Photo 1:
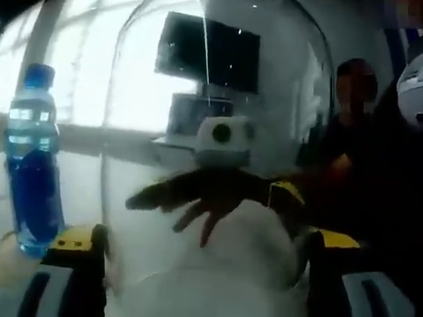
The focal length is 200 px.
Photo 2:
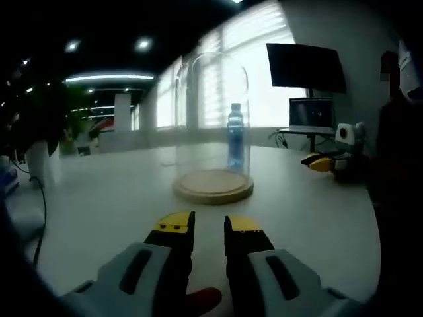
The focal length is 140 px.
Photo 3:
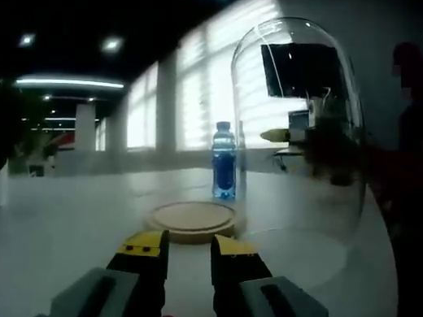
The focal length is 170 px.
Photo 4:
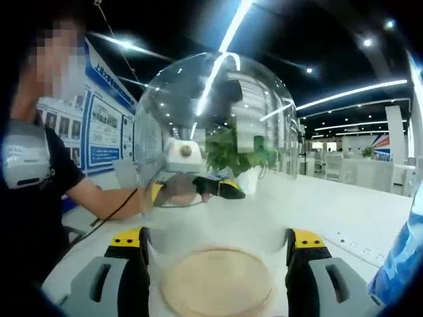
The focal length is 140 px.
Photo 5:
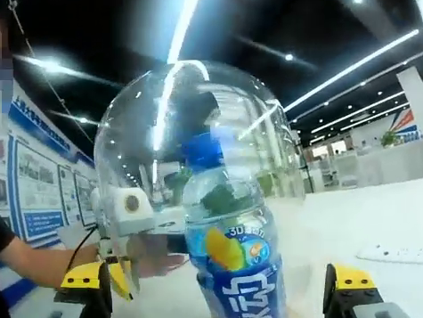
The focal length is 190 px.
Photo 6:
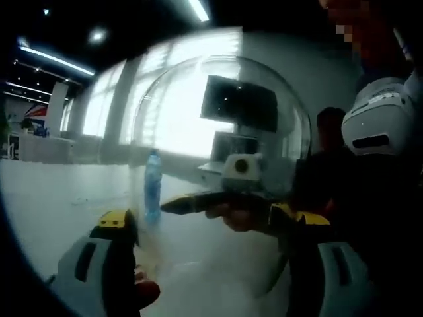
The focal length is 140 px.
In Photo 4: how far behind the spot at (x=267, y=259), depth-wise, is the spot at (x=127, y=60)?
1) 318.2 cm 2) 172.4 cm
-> 2)
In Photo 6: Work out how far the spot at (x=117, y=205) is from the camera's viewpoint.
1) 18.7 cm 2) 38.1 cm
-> 2)
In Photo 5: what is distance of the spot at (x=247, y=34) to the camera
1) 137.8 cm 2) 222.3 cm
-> 2)
